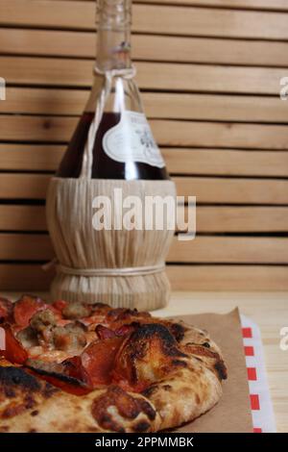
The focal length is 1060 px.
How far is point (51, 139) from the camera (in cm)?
115.2
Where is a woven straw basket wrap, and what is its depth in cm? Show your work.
Position in the image: (105, 248)
Endpoints: (57, 177), (152, 309)
Size in pixels = √((152 - 57)² + (309 - 177)²) = 163 px
Actual size ≈ 15.4 cm
Depth = focal length × actual size / size in pixels = 1060 × 15.4 / 163 = 100.1 cm
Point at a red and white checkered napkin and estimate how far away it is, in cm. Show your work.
Position in the image: (257, 378)
Endpoints: (247, 317), (265, 432)
Size in pixels = √((265 - 247)² + (432 - 317)²) = 116 px
Actual size ≈ 8.8 cm
Depth = focal length × actual size / size in pixels = 1060 × 8.8 / 116 = 80.4 cm
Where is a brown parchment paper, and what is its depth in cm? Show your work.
Position in the image: (235, 382)
Endpoints: (223, 314), (227, 432)
Size in pixels = √((227 - 223)² + (432 - 314)²) = 118 px
Actual size ≈ 8.5 cm
Depth = focal length × actual size / size in pixels = 1060 × 8.5 / 118 = 76.4 cm
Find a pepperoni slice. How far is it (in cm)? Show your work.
Position in the image: (100, 360)
Endpoints: (89, 385), (109, 338)
Size in pixels = √((109 - 89)² + (385 - 338)²) = 51 px
Actual size ≈ 3.6 cm
Depth = focal length × actual size / size in pixels = 1060 × 3.6 / 51 = 74.8 cm
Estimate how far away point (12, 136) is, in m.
1.145
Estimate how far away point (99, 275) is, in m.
1.005
